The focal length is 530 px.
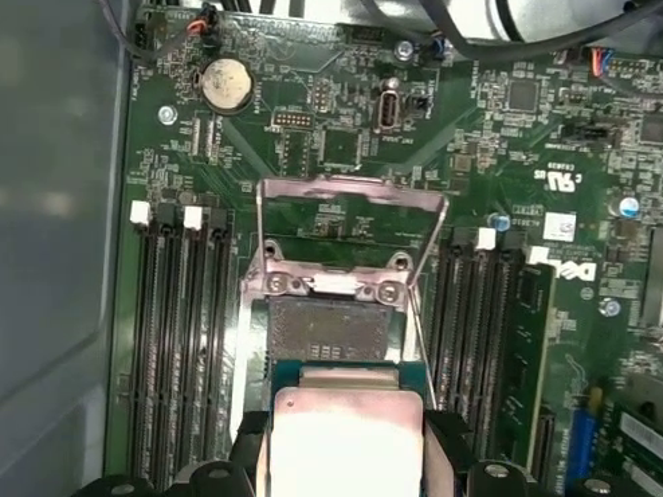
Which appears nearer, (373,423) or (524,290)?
(373,423)

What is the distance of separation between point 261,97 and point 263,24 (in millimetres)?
30

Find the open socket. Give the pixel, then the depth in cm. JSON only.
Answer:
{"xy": [325, 328], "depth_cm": 22.4}

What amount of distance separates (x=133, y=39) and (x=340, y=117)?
9.0 cm

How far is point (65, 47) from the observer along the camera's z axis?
0.518ft

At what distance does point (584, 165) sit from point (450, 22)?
9.1 cm

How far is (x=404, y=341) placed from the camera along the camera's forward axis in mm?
230

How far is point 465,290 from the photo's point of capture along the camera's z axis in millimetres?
227

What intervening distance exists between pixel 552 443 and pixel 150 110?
0.736 feet

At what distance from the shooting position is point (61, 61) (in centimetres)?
15.7

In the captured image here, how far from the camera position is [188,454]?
23.0 centimetres

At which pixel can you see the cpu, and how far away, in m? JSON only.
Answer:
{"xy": [345, 454], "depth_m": 0.153}

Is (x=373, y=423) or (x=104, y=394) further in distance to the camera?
(x=104, y=394)

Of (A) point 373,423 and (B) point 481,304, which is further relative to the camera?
(B) point 481,304

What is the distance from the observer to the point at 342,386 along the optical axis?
0.504 feet

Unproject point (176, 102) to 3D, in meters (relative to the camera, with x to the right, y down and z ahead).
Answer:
(-0.064, -0.060, 0.215)

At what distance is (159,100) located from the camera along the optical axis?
21.5 cm

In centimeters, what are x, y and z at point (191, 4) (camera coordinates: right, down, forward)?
(-6.1, -10.7, 22.6)

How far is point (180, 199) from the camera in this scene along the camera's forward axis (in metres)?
0.218
